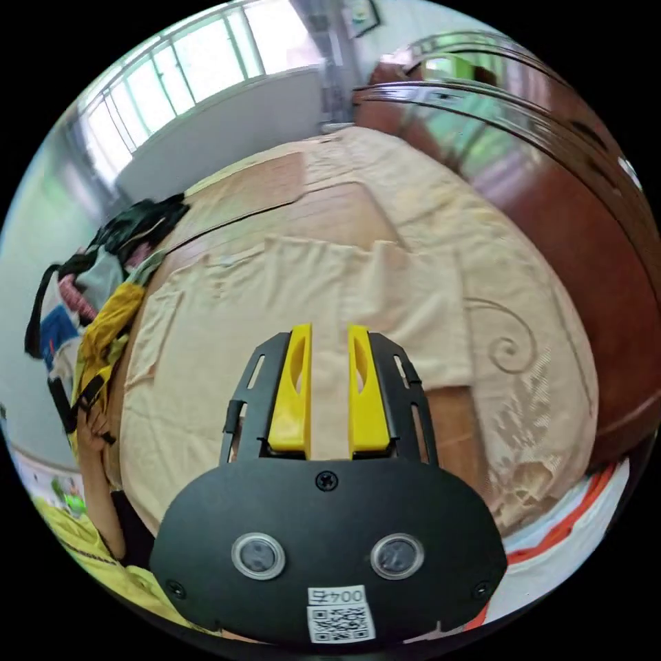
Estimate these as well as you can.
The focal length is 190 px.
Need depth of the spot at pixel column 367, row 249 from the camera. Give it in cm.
32.9 centimetres.

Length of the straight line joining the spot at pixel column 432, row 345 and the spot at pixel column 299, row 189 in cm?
It comes to 58.1 centimetres.

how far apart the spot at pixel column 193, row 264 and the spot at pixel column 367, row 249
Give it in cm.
About 43.5 centimetres apart.

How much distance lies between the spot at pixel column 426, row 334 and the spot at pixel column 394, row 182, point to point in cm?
My estimate is 41.5 centimetres.

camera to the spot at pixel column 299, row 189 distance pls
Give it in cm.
Approximately 48.9 centimetres.

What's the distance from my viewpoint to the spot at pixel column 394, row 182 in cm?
Close to 37.9 centimetres.

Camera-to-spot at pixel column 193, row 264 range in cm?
Close to 41.2 centimetres.

